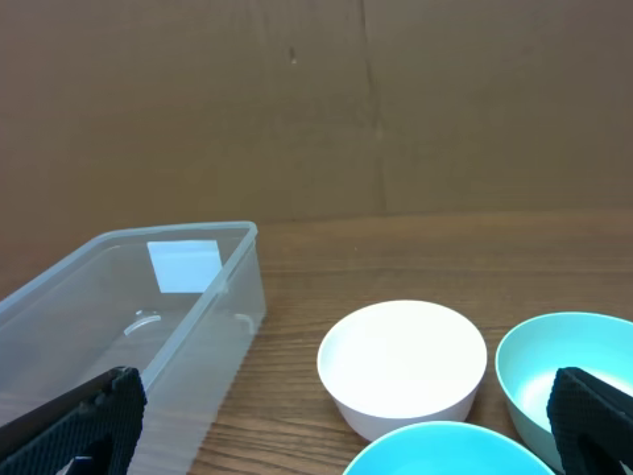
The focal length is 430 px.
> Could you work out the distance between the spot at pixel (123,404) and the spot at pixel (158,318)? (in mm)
Approx. 425 mm.
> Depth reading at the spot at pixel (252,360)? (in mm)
Approx. 396 mm.
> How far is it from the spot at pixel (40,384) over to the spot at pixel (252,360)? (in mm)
Approx. 180 mm.
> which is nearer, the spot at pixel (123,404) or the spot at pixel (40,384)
The spot at pixel (123,404).
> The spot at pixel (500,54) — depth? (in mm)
Approx. 499 mm.
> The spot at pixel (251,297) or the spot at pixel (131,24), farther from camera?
The spot at pixel (131,24).
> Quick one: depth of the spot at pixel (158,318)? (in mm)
Approx. 489 mm.
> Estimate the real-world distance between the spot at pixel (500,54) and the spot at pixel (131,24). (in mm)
Approx. 496 mm.
